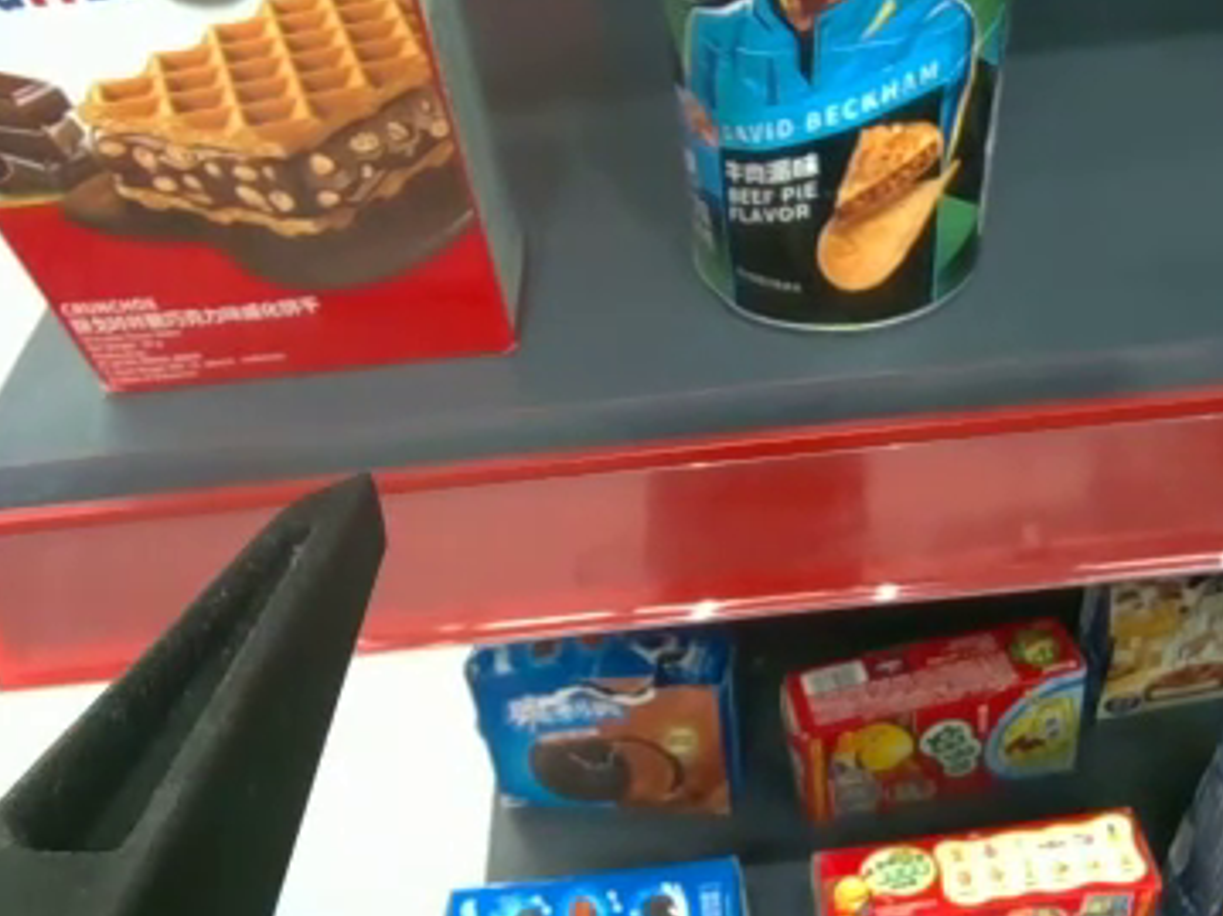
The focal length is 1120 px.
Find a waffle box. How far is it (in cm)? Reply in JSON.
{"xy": [979, 910], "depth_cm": 48.3}
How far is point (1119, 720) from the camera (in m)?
0.606
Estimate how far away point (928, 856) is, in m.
0.494
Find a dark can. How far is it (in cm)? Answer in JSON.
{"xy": [836, 52], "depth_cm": 19.9}
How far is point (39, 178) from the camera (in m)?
0.210
